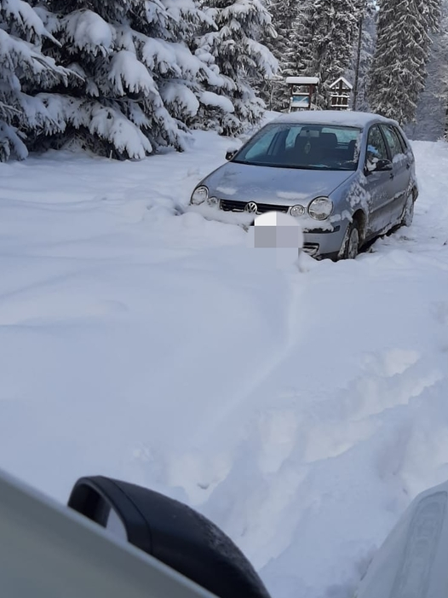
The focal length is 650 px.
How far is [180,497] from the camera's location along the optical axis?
284 cm

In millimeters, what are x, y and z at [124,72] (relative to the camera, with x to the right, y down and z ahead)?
(-1897, -4352, 12341)

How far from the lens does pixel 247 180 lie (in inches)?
265

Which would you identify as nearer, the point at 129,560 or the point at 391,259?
the point at 129,560

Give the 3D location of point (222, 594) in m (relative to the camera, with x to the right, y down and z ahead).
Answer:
(0.00, 0.50, 1.11)

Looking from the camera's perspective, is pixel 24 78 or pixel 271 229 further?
pixel 24 78

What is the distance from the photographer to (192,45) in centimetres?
2174

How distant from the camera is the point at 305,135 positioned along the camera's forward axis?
7600mm

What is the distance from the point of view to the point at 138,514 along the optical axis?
116cm

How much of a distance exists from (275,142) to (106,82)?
20.4 feet

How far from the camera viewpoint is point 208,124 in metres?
22.0

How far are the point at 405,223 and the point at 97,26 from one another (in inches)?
272

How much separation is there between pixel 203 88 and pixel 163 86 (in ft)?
24.1

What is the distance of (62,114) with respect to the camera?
12.4 metres

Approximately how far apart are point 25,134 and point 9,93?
1.57 metres

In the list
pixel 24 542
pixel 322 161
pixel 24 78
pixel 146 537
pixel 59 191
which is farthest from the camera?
pixel 24 78

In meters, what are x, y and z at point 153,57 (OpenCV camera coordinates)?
(-1.42, -4.91, 13.07)

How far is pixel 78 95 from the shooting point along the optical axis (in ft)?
42.8

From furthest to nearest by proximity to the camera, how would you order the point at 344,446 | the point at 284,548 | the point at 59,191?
1. the point at 59,191
2. the point at 344,446
3. the point at 284,548

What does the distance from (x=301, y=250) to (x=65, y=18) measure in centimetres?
878

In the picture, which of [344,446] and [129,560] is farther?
[344,446]

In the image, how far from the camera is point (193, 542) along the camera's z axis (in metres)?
1.17

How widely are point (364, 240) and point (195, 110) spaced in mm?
8746
